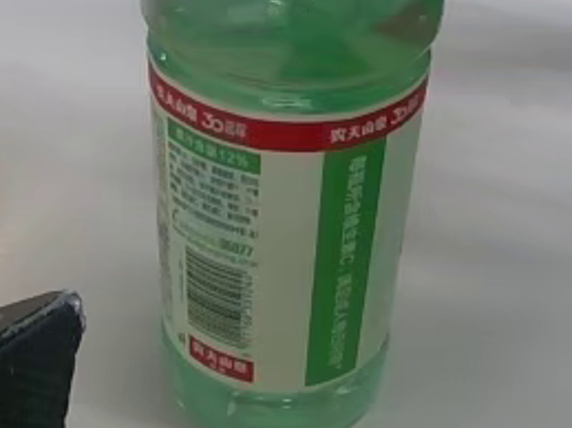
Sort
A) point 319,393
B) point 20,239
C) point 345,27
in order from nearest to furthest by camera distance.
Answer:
point 345,27, point 319,393, point 20,239

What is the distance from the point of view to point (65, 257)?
28.4 centimetres

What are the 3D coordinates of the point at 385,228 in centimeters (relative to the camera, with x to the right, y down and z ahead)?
(2.3, 0.3, 19.9)

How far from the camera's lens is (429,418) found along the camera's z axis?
23.5cm

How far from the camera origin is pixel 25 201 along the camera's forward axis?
0.305m

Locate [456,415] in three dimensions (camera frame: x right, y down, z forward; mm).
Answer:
(46, 55, 236)

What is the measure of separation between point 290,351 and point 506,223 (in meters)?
0.121

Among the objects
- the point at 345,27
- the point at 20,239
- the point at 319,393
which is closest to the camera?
the point at 345,27

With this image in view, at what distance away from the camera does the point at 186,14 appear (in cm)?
17.4

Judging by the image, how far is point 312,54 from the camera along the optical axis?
17.2 cm

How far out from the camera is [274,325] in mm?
207

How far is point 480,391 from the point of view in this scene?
24.2 centimetres

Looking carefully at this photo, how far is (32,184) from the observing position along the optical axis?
12.24 inches

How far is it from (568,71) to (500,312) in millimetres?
164

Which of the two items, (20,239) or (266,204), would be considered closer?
(266,204)

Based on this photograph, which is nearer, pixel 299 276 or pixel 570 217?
pixel 299 276

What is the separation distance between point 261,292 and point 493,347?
8.9cm

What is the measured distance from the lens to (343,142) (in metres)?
0.179

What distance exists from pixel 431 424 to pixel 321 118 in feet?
0.331

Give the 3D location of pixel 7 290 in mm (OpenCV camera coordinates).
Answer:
(-87, 24, 271)

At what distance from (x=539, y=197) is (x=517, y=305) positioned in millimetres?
59
